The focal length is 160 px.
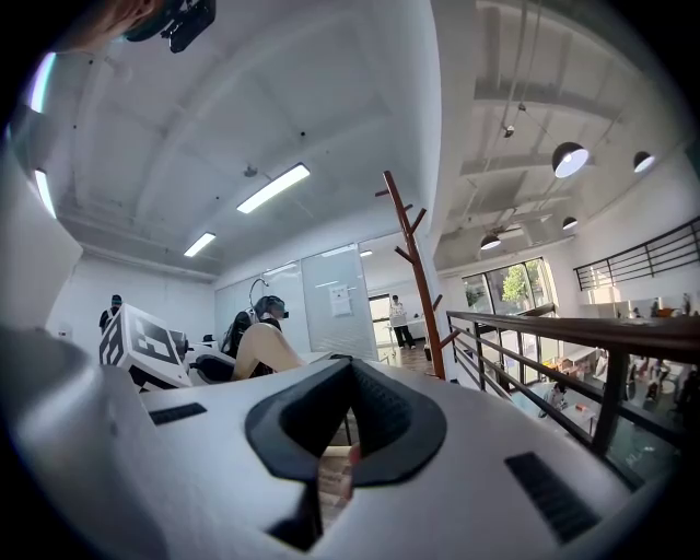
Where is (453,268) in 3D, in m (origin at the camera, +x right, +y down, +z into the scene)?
(3.102, -0.310, 4.593)

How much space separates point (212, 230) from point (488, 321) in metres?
5.31

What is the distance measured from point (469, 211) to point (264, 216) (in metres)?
5.12

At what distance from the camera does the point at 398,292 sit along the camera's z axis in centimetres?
528.3

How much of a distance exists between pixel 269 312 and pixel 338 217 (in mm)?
2209

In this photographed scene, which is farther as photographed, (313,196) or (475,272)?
(475,272)

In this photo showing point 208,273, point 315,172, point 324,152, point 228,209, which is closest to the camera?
point 324,152

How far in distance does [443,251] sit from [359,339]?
405.4 centimetres

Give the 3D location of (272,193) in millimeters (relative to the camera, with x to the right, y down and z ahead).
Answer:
(-1040, -1127, 1910)

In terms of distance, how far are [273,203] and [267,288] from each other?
1761mm

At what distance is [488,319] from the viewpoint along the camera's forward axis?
1068 mm

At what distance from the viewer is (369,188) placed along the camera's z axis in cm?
279.0

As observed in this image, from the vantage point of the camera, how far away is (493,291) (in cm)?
455.0

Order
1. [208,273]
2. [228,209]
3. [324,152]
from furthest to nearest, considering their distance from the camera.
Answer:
[208,273] > [228,209] > [324,152]

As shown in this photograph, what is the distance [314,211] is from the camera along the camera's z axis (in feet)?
10.34

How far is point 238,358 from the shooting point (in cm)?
19.4

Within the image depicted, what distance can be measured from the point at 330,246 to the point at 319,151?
1605 millimetres

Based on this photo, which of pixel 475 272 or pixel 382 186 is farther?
pixel 475 272

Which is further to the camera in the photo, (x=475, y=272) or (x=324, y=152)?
(x=475, y=272)

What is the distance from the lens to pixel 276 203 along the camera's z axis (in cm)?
302.8

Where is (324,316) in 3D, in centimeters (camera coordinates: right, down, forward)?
(-47.2, 64.9, 274.8)

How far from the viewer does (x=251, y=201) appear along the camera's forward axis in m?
1.96

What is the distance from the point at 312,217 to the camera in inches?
124.10
